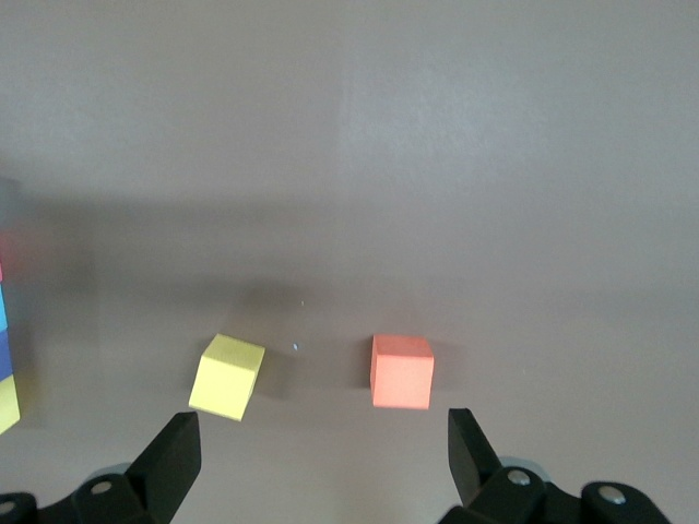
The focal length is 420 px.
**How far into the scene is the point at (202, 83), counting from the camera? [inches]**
around 17 in

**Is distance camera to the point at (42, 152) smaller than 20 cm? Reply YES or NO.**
NO

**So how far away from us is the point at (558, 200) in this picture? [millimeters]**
around 468 mm

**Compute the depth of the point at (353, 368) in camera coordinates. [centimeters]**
around 51 cm

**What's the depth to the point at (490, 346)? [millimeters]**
around 510 mm

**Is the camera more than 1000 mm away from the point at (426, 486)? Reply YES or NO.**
NO

